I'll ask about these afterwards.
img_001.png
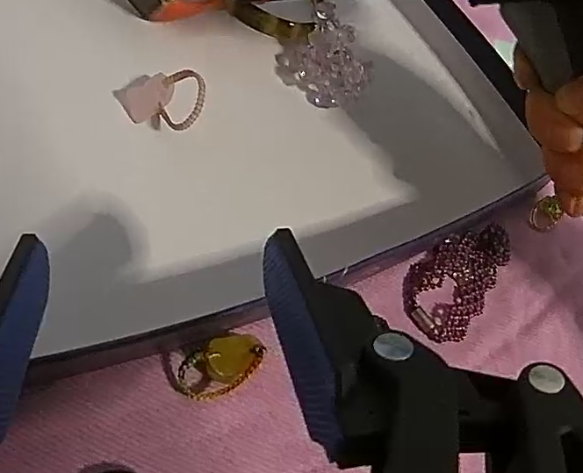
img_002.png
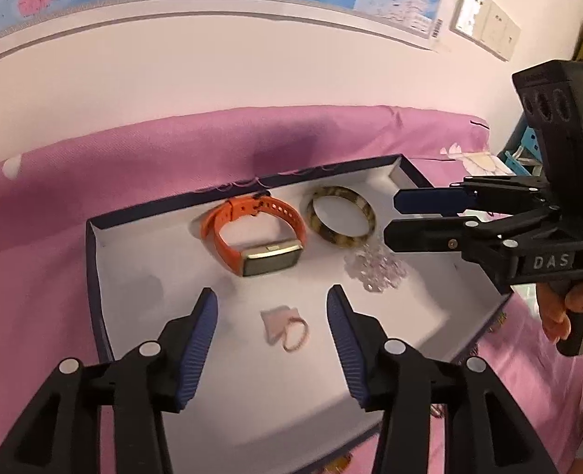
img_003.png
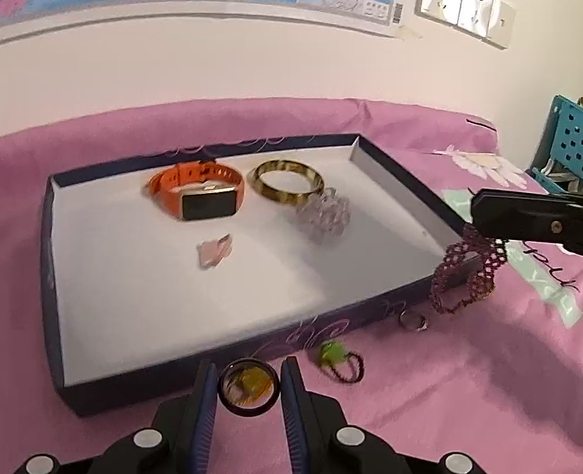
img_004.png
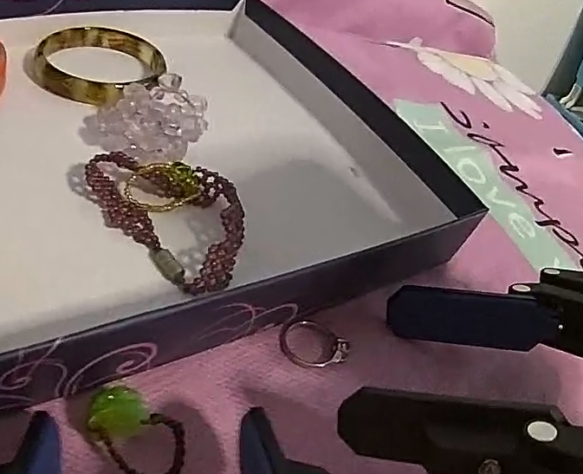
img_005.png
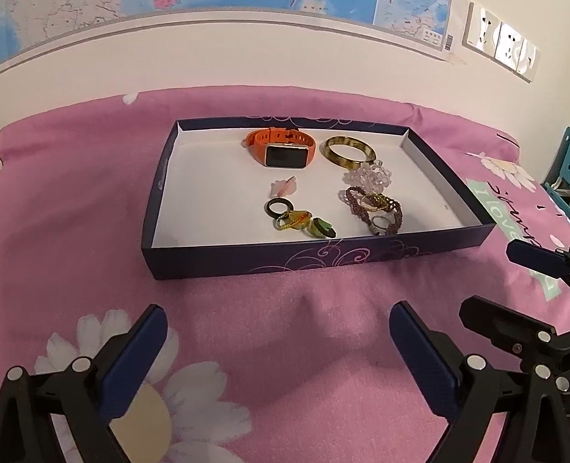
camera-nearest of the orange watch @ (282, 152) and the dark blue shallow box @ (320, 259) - The dark blue shallow box.
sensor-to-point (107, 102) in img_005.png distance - 293 mm.
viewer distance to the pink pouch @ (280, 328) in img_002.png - 175 mm.
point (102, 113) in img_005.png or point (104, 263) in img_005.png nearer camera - Point (104, 263) in img_005.png.
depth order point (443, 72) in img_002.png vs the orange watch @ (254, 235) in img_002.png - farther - Point (443, 72) in img_002.png.
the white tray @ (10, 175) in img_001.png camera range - 157 mm.
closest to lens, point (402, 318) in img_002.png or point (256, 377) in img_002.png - Point (256, 377) in img_002.png.
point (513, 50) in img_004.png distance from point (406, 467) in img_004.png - 716 mm.
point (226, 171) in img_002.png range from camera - 267 mm.
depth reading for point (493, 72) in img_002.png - 388 mm.
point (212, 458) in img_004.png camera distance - 128 mm.
